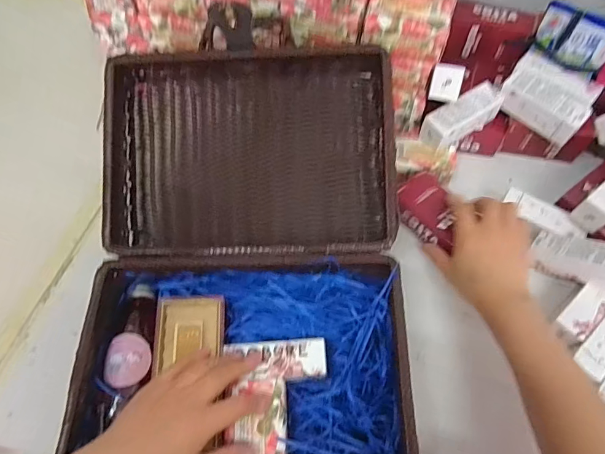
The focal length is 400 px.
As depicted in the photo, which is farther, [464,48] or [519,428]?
[464,48]

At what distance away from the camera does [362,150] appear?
1.543 feet

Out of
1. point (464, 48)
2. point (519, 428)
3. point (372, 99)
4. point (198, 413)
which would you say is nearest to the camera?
point (198, 413)

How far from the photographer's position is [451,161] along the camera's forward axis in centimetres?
51.6

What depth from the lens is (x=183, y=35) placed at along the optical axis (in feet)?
1.808

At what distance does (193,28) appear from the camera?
21.37 inches

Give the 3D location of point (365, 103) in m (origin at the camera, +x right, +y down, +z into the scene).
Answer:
(0.073, -0.138, 0.479)

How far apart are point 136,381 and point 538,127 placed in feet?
1.792

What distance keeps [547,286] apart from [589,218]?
0.088m

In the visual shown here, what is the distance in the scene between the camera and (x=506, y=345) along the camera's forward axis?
36.4cm

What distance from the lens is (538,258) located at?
1.503ft

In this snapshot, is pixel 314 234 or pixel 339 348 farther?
pixel 314 234

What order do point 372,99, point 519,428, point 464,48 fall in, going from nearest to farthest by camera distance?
point 519,428 → point 372,99 → point 464,48

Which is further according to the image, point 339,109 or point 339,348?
point 339,109

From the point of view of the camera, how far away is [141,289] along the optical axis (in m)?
0.423

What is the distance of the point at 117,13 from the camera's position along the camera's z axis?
0.538m

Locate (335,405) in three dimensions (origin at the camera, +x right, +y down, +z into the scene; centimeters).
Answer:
(3.1, 16.6, 35.2)

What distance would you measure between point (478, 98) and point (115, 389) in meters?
0.522

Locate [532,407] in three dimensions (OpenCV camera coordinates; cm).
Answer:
(20.4, 16.0, 32.9)

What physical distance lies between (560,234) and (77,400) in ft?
1.742

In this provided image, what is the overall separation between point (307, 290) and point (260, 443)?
14.8 centimetres

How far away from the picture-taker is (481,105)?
1.673 ft

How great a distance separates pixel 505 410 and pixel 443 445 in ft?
0.243
